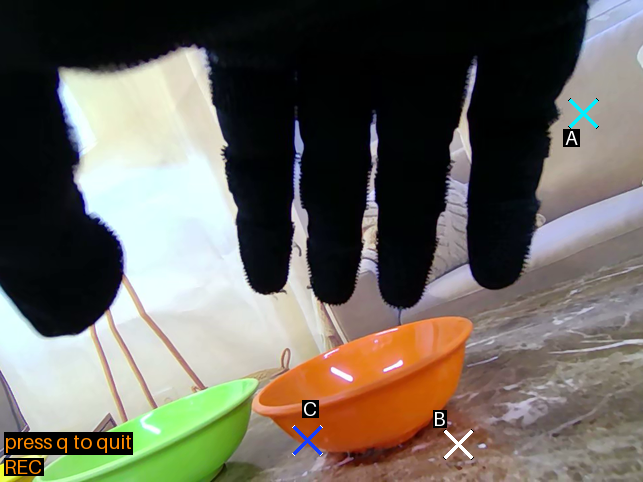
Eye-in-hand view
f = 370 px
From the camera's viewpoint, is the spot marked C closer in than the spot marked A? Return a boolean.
True

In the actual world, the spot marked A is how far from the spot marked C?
504 millimetres

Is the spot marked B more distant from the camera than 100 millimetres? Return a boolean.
True

